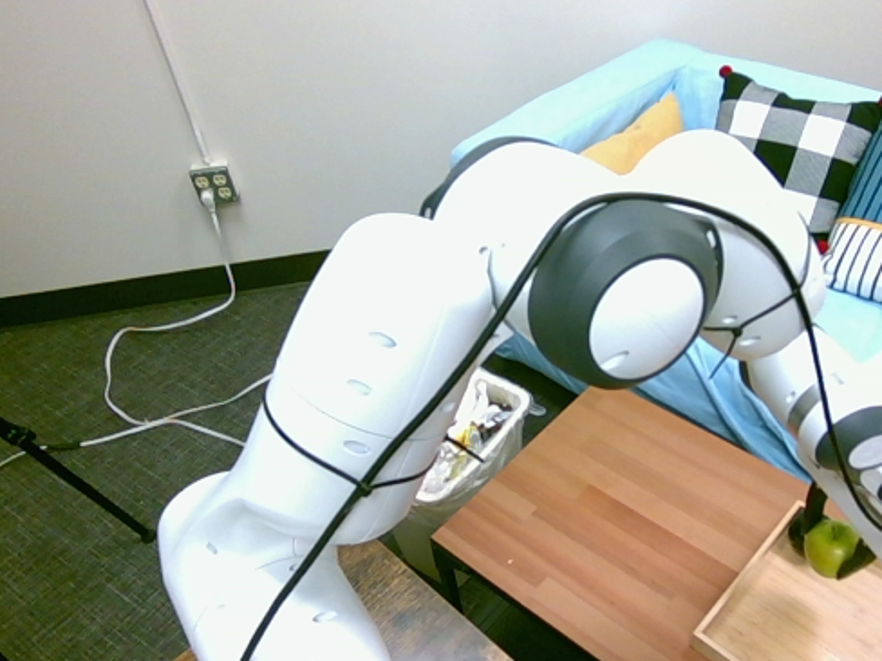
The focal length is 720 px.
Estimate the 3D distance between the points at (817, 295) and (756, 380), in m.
0.239
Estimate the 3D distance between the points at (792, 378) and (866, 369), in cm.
6.7
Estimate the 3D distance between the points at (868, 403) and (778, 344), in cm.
18.4
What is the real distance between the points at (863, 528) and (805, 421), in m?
0.208
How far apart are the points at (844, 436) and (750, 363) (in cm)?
12.6
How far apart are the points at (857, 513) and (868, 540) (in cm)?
3.2
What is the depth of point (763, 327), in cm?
51.4
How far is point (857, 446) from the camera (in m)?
0.668
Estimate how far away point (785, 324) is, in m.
0.516
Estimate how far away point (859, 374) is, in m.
0.682
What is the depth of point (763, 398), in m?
0.751
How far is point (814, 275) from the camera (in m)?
0.507
